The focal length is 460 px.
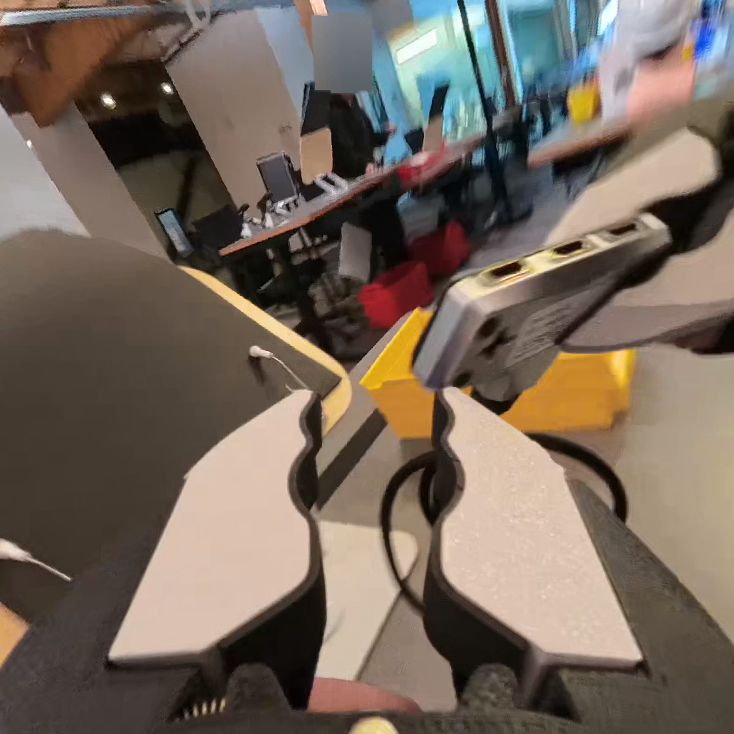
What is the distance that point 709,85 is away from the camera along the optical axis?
1.582m

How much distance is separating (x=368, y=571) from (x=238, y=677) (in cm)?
41.1

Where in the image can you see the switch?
(540,293)

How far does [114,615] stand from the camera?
63 mm

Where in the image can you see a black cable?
(386,524)

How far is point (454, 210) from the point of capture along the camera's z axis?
427.6cm

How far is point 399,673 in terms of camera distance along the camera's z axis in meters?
0.327

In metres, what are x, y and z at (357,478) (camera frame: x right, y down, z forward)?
(-0.012, 0.151, 0.584)

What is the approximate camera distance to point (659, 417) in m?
0.462

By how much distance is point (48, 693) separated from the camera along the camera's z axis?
5.3 centimetres

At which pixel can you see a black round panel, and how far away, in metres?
(8, 388), 0.348 metres

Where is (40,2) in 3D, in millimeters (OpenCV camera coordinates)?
(-2832, -3081, 4582)

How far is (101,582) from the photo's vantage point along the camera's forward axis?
2.68 inches

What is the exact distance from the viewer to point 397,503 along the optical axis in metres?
0.507

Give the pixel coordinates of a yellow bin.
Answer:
(575, 394)

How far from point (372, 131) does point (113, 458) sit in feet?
11.213
